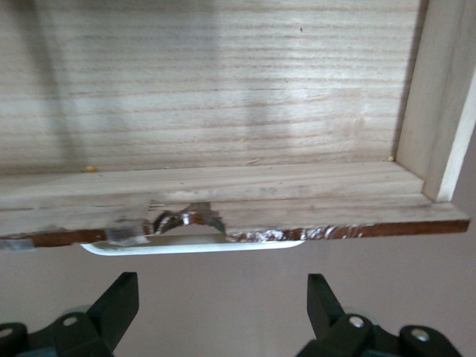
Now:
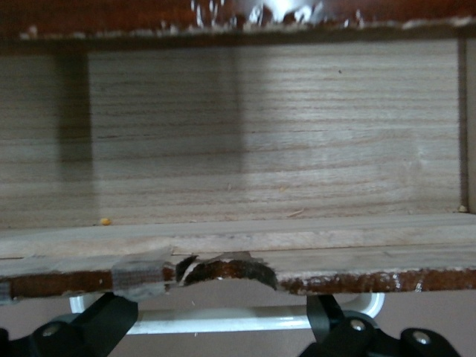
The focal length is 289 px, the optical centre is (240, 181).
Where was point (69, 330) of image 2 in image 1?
on the gripper
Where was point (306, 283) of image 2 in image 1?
moved
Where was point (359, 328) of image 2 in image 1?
on the gripper
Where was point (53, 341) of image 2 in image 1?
on the gripper
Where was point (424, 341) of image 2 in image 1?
on the gripper
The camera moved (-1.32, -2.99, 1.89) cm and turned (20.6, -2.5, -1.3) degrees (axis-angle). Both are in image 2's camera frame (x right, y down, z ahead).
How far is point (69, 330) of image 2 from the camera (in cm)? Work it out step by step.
In image 1: it moves with the camera, so can't triangulate
Depth by eye ≈ 10.0 cm
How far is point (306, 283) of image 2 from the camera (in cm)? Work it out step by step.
In image 1: it moved, so can't triangulate
Depth by eye ≈ 9.4 cm
